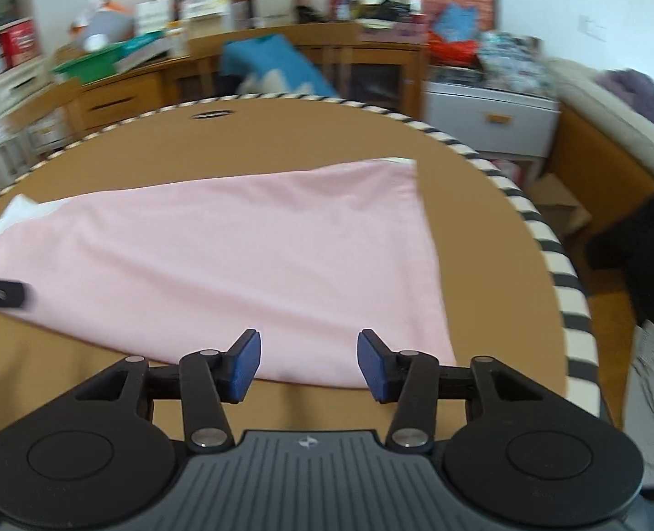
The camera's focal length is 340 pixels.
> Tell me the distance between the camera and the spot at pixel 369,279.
9.4 inches
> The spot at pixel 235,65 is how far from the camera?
26.9 inches
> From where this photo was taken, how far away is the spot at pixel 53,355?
7.3 inches
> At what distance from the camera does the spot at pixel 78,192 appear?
14.1 inches
